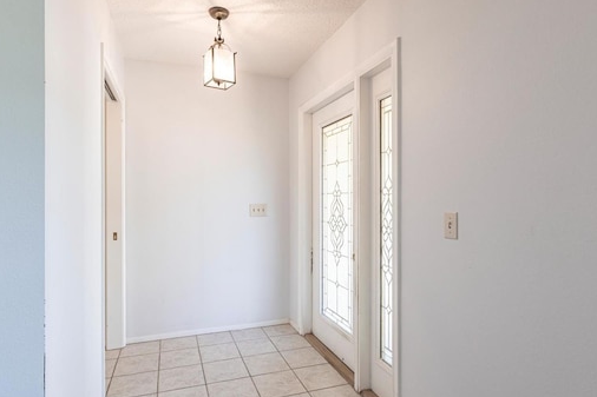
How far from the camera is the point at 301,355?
286cm

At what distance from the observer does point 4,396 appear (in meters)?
1.03

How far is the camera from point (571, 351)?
3.63 feet

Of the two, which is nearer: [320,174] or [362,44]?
[362,44]

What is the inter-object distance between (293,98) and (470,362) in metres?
2.63

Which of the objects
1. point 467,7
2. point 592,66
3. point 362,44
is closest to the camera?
point 592,66

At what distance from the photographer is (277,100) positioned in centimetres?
350

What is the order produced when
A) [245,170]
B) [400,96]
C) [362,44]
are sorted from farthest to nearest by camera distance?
1. [245,170]
2. [362,44]
3. [400,96]

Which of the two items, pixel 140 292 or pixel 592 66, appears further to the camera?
pixel 140 292

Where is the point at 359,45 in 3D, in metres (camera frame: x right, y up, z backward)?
(0.38, 0.96, -2.26)

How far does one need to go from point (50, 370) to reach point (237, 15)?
83.3 inches

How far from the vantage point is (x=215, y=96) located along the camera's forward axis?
129 inches

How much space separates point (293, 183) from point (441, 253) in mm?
1995

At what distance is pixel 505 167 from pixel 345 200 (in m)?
1.51

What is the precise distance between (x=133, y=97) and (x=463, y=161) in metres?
2.66

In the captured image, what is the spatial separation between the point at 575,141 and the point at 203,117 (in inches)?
109

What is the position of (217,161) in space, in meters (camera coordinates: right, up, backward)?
(-0.74, 0.33, -3.28)

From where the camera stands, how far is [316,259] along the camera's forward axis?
323 centimetres

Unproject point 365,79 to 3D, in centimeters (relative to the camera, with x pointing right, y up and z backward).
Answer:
(42, 75, -228)

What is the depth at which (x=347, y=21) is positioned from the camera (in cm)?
240

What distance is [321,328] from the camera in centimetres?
311

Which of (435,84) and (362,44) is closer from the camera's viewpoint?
(435,84)

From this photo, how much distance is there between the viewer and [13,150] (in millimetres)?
1022
